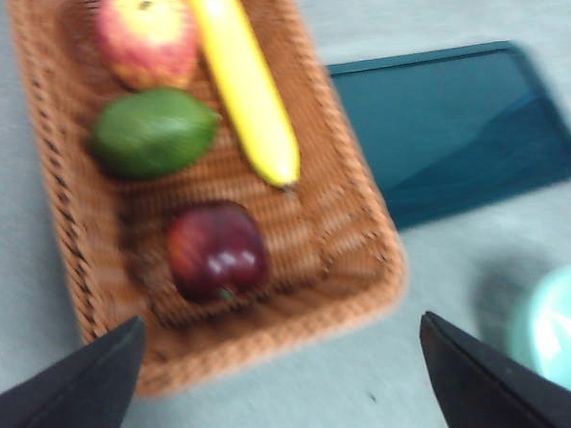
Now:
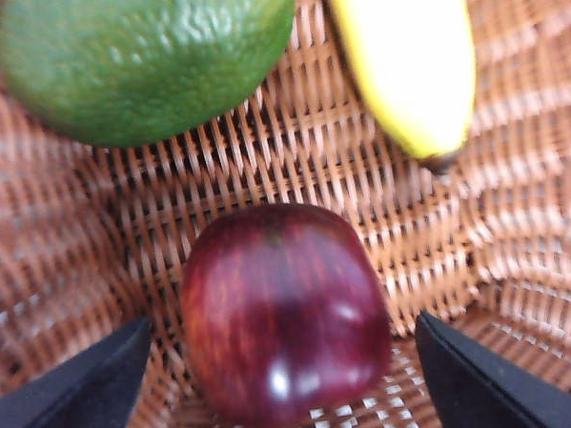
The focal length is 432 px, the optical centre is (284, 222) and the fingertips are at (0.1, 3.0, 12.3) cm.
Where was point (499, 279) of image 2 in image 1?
[335, 258]
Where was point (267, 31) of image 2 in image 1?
[204, 130]
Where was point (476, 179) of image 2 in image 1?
[315, 207]
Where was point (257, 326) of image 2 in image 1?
[205, 243]
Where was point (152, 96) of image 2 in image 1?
[157, 151]
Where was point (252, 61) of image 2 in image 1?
[198, 141]
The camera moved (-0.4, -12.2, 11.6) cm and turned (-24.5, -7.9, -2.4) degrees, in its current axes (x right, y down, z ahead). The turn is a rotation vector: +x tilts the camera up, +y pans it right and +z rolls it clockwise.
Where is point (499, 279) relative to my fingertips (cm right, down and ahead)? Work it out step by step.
Same point in image 1: (335, 258)
Lens distortion: small
Corrected for the turn = (335, 258) rotated by (24.5, 7.9, 2.4) degrees = (405, 69)
Disparity in y = 69 - 279 = -210 px
Pixels from centre = 69 - 222 = -153 px
Depth = (focal length * move down - pixels from centre * move ahead) / disparity = (432 * (-12.2) - (-153) * 11.6) / (-210) = (-5270.4 - (-1774.8)) / (-210) = -3495.6 / (-210) = 16.6 cm
Right of the camera = (x - centre x) * depth / focal length = (499 - 284) * 16.6 / 432 = 8.3 cm
Down from the camera = (y - centre y) * depth / focal length = (279 - 222) * 16.6 / 432 = 2.2 cm
Offset = (right, down, depth) - fingertips = (8.3, 2.2, 16.6) - (0.1, 3.0, 12.3) = (8.2, -0.8, 4.3) cm
Between the fingers? no
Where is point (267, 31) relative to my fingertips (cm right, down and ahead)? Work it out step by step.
Same point in image 1: (204, 130)
Lens distortion: small
Corrected for the turn = (204, 130) rotated by (24.5, 7.9, 2.4) degrees = (264, -97)
Disparity in y = -97 - 31 = -128 px
Pixels from centre = -97 - 222 = -319 px
Depth = (focal length * move down - pixels from centre * move ahead) / disparity = (432 * (-12.2) - (-319) * 11.6) / (-128) = (-5270.4 - (-3700.4)) / (-128) = -1570 / (-128) = 12.3 cm
Right of the camera = (x - centre x) * depth / focal length = (267 - 284) * 12.3 / 432 = -0.5 cm
Down from the camera = (y - centre y) * depth / focal length = (31 - 222) * 12.3 / 432 = -5.4 cm
Offset = (right, down, depth) - fingertips = (-0.5, -5.4, 12.3) - (0.1, 3.0, 12.3) = (-0.6, -8.4, 0.0) cm
Between the fingers? no
